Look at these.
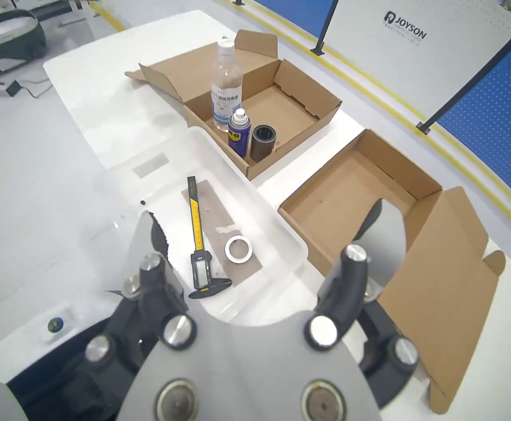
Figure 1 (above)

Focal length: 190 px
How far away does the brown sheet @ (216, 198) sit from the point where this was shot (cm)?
40 cm

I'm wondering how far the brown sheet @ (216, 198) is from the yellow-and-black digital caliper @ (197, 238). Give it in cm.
9 cm

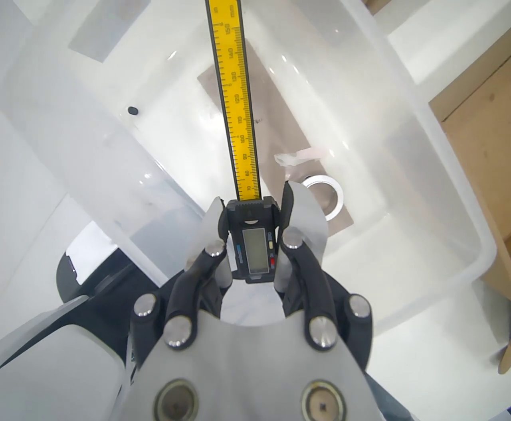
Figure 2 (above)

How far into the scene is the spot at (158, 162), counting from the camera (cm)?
21 cm

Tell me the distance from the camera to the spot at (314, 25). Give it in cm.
17 cm

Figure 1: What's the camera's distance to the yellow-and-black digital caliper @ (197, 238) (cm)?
35 cm

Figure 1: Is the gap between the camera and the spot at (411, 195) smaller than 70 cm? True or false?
True

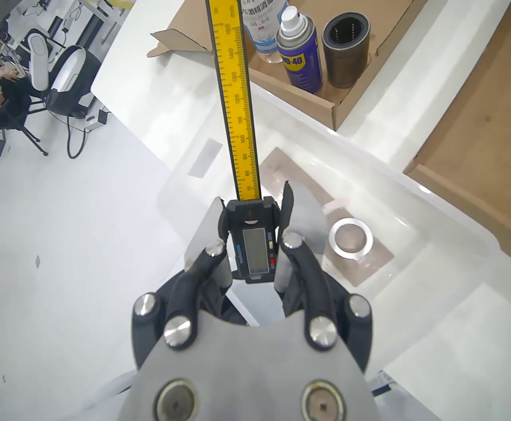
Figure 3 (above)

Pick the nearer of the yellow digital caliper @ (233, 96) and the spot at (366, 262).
The yellow digital caliper @ (233, 96)

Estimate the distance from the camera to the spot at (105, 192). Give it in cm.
173 cm

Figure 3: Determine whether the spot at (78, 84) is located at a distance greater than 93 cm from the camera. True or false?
True

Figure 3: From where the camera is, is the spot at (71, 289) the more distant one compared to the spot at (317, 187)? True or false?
True

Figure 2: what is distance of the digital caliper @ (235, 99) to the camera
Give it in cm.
10 cm

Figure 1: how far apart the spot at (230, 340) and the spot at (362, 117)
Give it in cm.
218 cm

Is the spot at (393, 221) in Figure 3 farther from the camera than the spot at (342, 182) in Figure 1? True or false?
False

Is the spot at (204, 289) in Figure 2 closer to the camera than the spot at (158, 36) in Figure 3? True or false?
True

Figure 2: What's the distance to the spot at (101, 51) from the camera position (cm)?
13 cm

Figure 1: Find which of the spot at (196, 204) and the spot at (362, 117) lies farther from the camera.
The spot at (362, 117)

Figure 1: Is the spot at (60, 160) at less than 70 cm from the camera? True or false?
False

